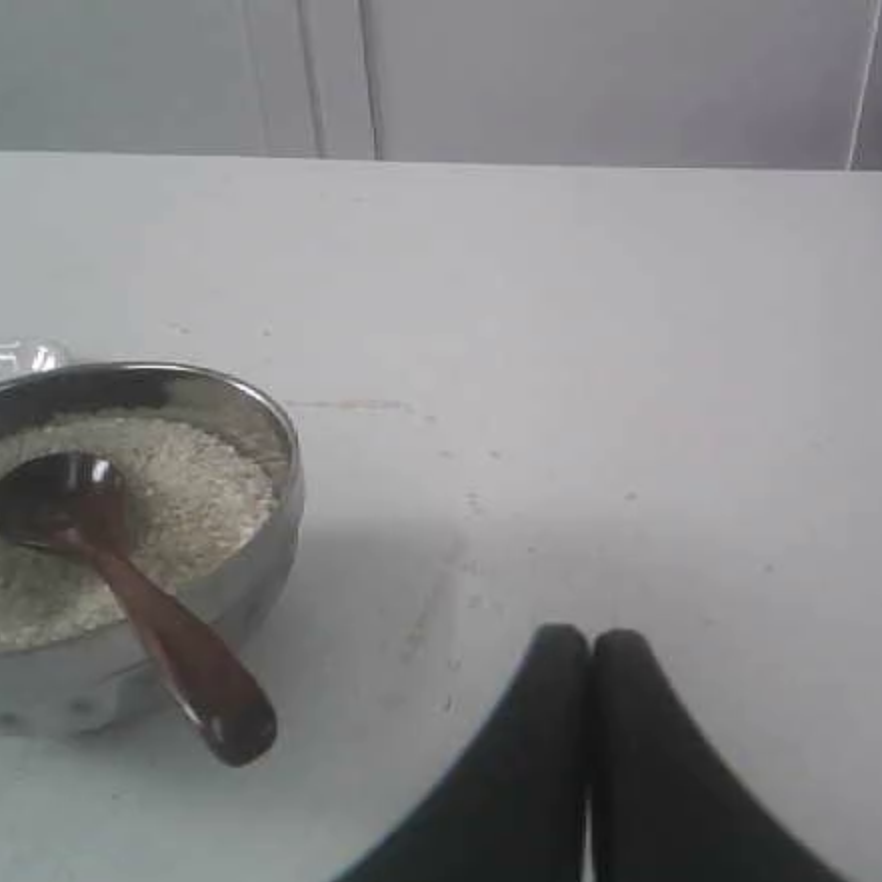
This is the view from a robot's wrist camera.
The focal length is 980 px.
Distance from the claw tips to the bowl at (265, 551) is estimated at 18.6 cm.
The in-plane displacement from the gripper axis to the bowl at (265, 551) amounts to 9.0 cm to the left and 5.7 cm down.
